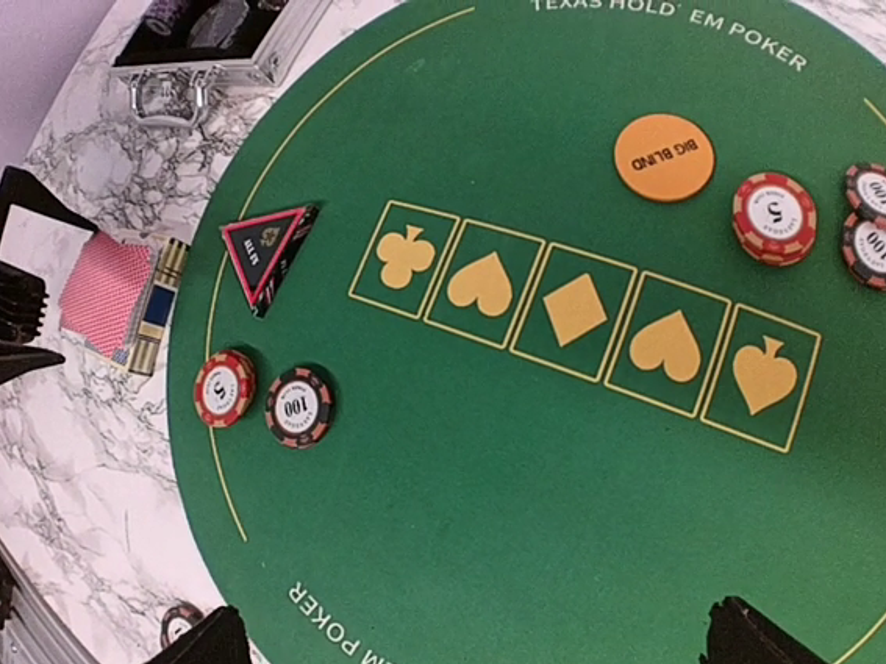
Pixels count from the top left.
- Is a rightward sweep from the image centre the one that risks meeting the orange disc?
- Yes.
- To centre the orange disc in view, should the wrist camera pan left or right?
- Right.
